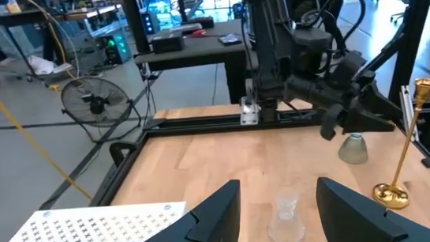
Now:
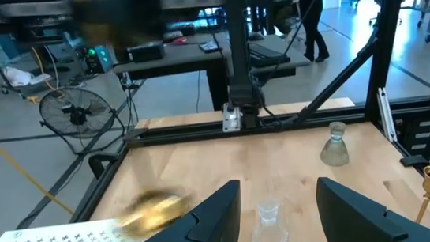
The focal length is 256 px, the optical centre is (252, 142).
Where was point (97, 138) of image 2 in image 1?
[114, 128]
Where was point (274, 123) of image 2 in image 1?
[292, 118]
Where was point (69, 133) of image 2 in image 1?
[88, 121]
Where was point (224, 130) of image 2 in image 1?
[241, 123]
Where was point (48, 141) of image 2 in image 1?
[68, 129]
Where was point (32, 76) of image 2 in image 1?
[55, 65]
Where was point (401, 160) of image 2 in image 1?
[422, 161]
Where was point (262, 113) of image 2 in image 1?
[281, 107]
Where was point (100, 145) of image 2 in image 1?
[117, 134]
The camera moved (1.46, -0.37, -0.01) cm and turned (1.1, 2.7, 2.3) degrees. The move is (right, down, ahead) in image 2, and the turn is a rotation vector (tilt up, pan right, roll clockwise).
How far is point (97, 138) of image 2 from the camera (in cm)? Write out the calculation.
Same point in image 1: (114, 128)
Lens distortion: small
Corrected for the turn = (114, 128) rotated by (-1.1, -2.7, -2.3) degrees = (98, 139)
Parallax in x = 98 - 97 = 1 px, too small to triangulate
Depth by eye ≈ 248.4 cm
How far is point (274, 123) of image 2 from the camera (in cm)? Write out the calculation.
Same point in image 1: (292, 118)
Lens distortion: small
Corrected for the turn = (292, 118) rotated by (-1.1, -2.7, -2.3) degrees = (279, 122)
Parallax in x = 279 - 274 = 5 px, too small to triangulate
Depth by eye ≈ 76.0 cm
